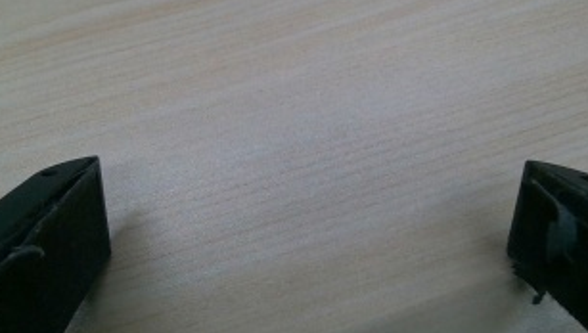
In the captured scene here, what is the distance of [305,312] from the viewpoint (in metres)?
0.091

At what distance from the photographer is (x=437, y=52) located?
0.398 feet

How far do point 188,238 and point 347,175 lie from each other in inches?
1.62

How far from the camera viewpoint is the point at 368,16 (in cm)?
12.6

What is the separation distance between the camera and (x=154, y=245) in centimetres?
9.4

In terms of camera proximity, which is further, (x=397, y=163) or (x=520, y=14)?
(x=520, y=14)

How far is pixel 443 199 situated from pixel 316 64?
50 mm

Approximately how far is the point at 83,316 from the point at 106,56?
0.230ft

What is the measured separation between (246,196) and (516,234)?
0.197 ft

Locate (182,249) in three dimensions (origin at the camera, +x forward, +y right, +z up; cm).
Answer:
(9.4, -2.5, -1.9)

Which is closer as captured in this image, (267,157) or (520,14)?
(267,157)

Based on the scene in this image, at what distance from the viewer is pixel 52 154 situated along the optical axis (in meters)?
0.101

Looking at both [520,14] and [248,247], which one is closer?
[248,247]

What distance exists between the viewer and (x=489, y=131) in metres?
0.111

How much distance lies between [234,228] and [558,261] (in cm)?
6.4

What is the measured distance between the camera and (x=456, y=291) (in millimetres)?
95

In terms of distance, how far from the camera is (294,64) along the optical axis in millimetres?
117

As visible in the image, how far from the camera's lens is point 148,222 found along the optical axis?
0.096 meters

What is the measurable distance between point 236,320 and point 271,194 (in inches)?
1.16

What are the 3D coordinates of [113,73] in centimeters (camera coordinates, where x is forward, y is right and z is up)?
(11.2, -5.0, 2.6)

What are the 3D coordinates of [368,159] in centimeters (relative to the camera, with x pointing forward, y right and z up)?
(10.6, 1.9, 0.2)
